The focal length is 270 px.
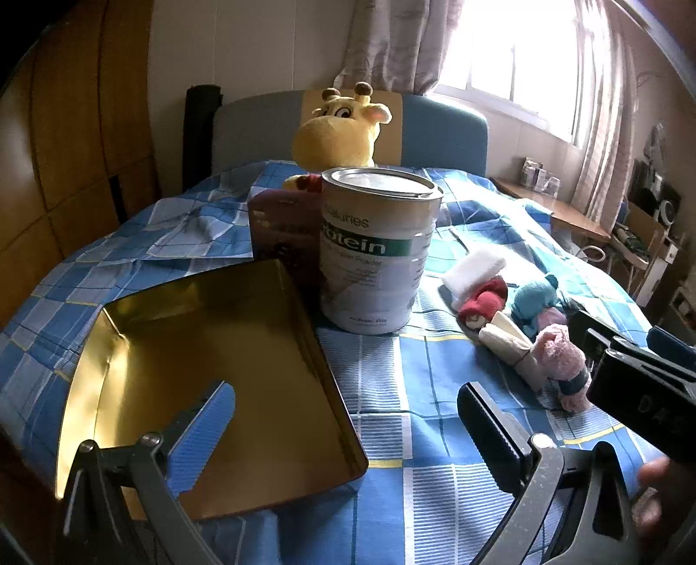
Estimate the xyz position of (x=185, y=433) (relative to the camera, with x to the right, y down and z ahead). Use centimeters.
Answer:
(-5.1, 4.2, 6.7)

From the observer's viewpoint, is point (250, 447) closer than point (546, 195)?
Yes

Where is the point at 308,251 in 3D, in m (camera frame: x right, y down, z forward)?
(-0.048, -0.066, 0.332)

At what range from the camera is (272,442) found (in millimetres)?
202

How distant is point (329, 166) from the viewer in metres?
0.281

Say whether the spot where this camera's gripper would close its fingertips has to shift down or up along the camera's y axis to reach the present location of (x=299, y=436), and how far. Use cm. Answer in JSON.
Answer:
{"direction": "down", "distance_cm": 8.1}

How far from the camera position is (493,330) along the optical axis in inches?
10.78

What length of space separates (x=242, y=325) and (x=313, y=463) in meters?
0.184

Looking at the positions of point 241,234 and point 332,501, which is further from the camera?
point 241,234

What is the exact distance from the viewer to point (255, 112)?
79.8cm

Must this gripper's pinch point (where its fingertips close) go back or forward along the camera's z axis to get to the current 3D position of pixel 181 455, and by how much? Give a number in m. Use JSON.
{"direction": "back", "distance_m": 0.069}

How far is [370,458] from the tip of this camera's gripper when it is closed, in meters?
0.112

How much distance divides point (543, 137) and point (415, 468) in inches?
67.64

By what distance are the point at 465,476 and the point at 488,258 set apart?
0.974 ft

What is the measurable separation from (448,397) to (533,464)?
200 mm

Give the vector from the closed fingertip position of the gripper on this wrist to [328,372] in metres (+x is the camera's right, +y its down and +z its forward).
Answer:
(-0.013, 0.019, 0.073)

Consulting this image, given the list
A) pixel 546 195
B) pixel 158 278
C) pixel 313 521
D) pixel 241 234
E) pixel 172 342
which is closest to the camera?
pixel 313 521

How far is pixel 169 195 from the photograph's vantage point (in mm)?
1170

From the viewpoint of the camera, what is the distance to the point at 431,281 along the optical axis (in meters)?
0.405

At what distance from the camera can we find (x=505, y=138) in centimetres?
103.1

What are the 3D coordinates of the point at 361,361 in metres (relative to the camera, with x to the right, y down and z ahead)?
(0.016, 0.060, 0.271)

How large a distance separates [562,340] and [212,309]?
41.3cm

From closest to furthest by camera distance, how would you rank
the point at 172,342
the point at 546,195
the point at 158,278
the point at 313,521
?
the point at 313,521 → the point at 172,342 → the point at 158,278 → the point at 546,195

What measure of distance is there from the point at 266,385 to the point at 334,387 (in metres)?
0.089

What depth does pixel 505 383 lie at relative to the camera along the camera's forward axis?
10.11 inches

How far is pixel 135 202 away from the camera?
94.2cm

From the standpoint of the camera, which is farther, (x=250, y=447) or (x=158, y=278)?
(x=158, y=278)
